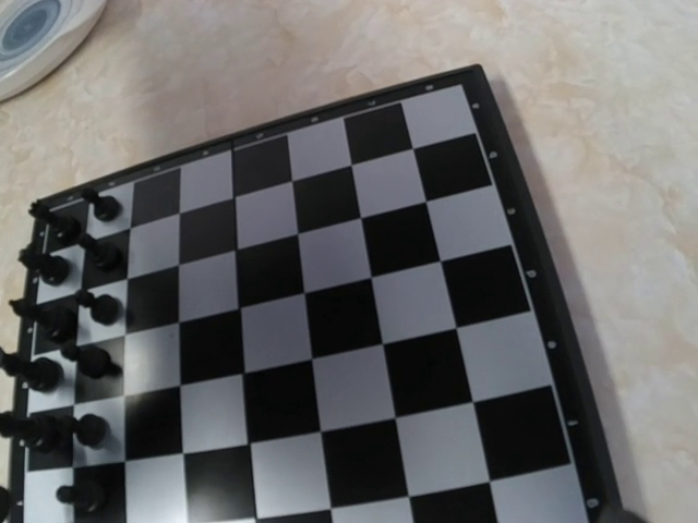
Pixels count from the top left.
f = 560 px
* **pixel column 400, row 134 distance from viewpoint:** 27.7 centimetres
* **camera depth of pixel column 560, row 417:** 20.2 centimetres
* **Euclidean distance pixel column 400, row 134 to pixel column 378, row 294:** 8.7 centimetres
